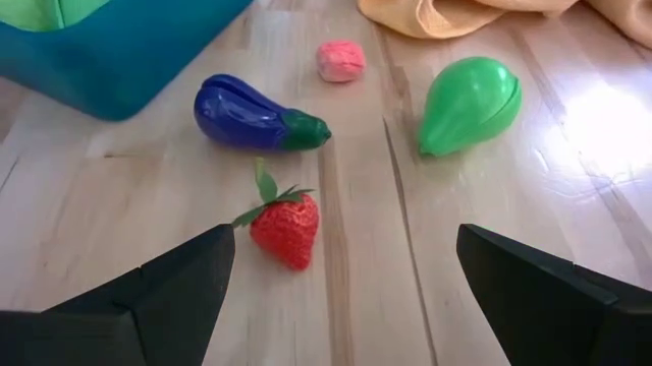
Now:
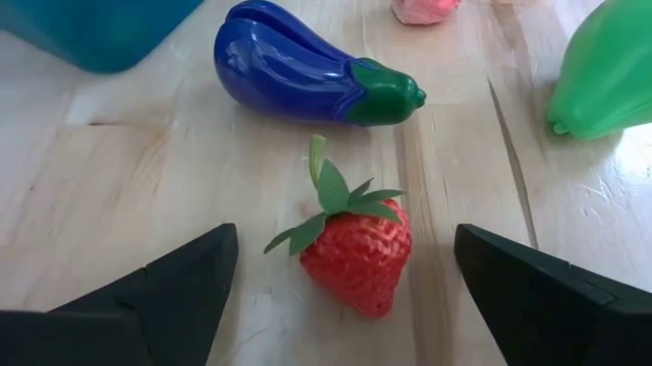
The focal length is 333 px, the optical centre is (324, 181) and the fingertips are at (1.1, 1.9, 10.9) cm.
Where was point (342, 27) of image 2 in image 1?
[283, 85]
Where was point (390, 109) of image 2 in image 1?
[307, 140]
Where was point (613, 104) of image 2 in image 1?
[449, 131]
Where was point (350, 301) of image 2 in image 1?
[282, 257]
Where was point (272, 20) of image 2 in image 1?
[231, 87]
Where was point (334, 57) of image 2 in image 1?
[271, 108]
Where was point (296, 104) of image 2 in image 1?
[248, 137]
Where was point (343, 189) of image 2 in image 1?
[274, 188]
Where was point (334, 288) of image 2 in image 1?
[271, 248]
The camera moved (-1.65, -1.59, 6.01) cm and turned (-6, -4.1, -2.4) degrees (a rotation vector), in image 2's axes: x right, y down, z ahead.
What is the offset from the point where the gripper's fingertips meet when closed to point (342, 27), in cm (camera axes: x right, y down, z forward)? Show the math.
Match in image 1: (283, 85)
Lens distortion: small
Corrected for the turn = (283, 85) rotated by (6, 4.1, 2.4) degrees = (311, 45)
Shift in x = 311 - 342 = -31 px
Pixels from centre = 311 - 324 = -13 px
Depth = (focal length * move right - pixels from centre * move ahead) / shift = (333 * (-1.65) - (-13) * 6.01) / (-31) = (-549.45 - (-78.13)) / (-31) = -471.32 / (-31) = 15.2 cm
Right of the camera = (x - centre x) * depth / focal length = (342 - 324) * 15.2 / 333 = 0.8 cm
Down from the camera = (y - centre y) * depth / focal length = (27 - 181) * 15.2 / 333 = -7.0 cm
From the fingertips = (right, down, depth) - fingertips = (0.8, -7.0, 15.2) - (1.1, 1.9, 10.9) = (-0.3, -8.9, 4.3) cm
Between the fingers? no
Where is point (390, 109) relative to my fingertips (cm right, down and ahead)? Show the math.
Match in image 1: (307, 140)
Lens distortion: small
Corrected for the turn = (307, 140) rotated by (6, 4.1, 2.4) degrees = (333, 104)
Shift in x = 333 - 390 = -57 px
Pixels from centre = 333 - 324 = 9 px
Depth = (focal length * move right - pixels from centre * move ahead) / shift = (333 * (-1.65) - 9 * 6.01) / (-57) = (-549.45 - 54.09) / (-57) = -603.54 / (-57) = 10.6 cm
Right of the camera = (x - centre x) * depth / focal length = (390 - 324) * 10.6 / 333 = 2.1 cm
Down from the camera = (y - centre y) * depth / focal length = (109 - 181) * 10.6 / 333 = -2.3 cm
From the fingertips = (right, down, depth) - fingertips = (2.1, -2.3, 10.6) - (1.1, 1.9, 10.9) = (1.0, -4.2, -0.3) cm
Between the fingers? no
